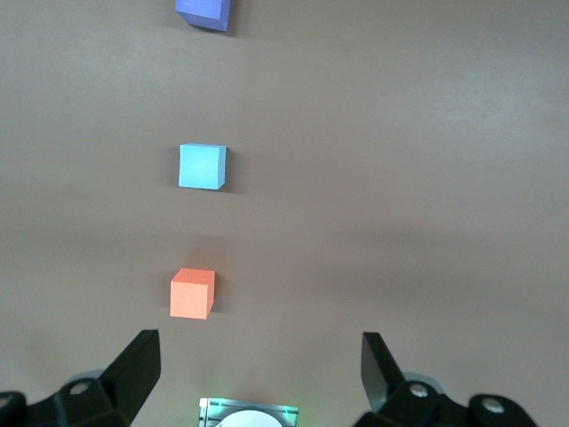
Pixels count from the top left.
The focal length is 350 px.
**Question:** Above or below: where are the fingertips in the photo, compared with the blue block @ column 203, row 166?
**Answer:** below

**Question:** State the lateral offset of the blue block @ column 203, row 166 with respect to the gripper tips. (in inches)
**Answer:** left 4.3 inches

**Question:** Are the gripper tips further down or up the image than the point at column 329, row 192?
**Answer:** down

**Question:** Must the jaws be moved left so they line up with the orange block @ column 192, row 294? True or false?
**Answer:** true

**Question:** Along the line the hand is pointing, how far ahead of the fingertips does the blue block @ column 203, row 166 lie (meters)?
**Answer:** 0.355 meters

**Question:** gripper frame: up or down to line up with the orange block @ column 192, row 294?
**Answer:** down

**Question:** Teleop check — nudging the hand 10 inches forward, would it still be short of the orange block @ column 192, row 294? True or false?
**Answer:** true

